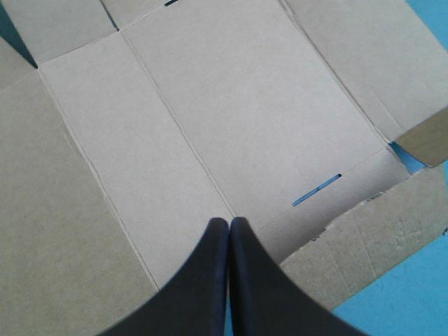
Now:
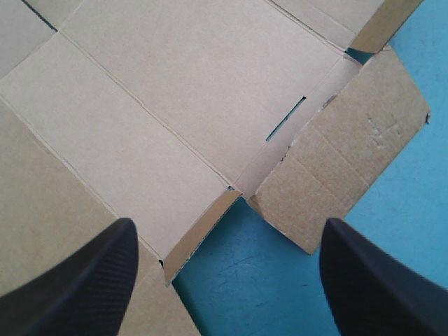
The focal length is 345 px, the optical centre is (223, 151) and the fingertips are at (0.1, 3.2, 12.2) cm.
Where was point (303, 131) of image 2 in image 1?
[342, 218]
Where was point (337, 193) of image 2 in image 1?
[348, 279]
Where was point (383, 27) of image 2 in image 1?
[438, 141]
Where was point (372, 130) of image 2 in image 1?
[399, 231]
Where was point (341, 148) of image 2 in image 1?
[368, 241]
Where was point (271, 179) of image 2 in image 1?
[298, 255]
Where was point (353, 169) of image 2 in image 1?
[369, 261]
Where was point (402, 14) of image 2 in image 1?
out of view
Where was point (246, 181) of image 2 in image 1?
[262, 238]
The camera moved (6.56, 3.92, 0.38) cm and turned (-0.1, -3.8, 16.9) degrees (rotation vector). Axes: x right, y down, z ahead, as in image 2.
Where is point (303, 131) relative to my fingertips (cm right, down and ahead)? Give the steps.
In image 1: (342, 218)
Lens distortion: small
Corrected for the turn = (342, 218) rotated by (0.1, 3.8, -16.9) degrees = (383, 177)
Shift in x = 383 - 303 = 80 px
Pixels from centre = 383 - 223 = 160 px
Depth = (focal length · move right - pixels from centre · move ahead) / shift = (345 · 6.56 - 160 · 0.38) / 80 = (2263.2 - 60.8) / 80 = 2202.4 / 80 = 27.5 cm
Right of the camera = (x - centre x) · depth / focal length = (303 - 223) · 27.5 / 345 = 6.4 cm
Down from the camera = (y - centre y) · depth / focal length = (131 - 151) · 27.5 / 345 = -1.6 cm
Offset = (right, down, depth) - fingertips = (6.4, -1.6, 27.5) - (0.1, 3.2, 12.2) = (6.3, -4.8, 15.3) cm
Between the fingers? no
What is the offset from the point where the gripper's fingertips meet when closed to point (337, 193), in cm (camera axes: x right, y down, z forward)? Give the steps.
In image 1: (348, 279)
Lens distortion: small
Corrected for the turn = (348, 279) rotated by (0.1, 3.8, -16.9) degrees = (407, 236)
Shift in x = 407 - 337 = 70 px
Pixels from centre = 407 - 223 = 184 px
Depth = (focal length · move right - pixels from centre · move ahead) / shift = (345 · 6.56 - 184 · 0.38) / 70 = (2263.2 - 69.92) / 70 = 2193.28 / 70 = 31.3 cm
Right of the camera = (x - centre x) · depth / focal length = (337 - 223) · 31.3 / 345 = 10.3 cm
Down from the camera = (y - centre y) · depth / focal length = (193 - 151) · 31.3 / 345 = 3.8 cm
Offset = (right, down, depth) - fingertips = (10.3, 3.8, 31.3) - (0.1, 3.2, 12.2) = (10.2, 0.6, 19.1) cm
Between the fingers? no
